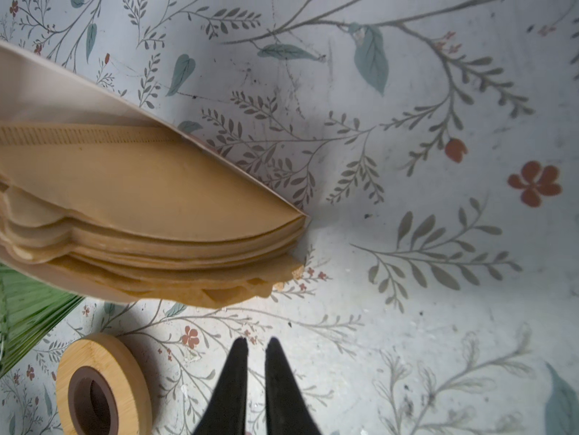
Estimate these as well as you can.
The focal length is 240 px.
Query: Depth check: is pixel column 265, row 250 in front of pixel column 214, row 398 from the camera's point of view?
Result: no
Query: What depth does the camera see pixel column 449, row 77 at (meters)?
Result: 0.125 m
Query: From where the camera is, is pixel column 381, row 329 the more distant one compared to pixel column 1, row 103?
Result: yes
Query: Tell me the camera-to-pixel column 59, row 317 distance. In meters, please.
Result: 0.162 m
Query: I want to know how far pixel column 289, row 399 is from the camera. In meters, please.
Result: 0.066 m
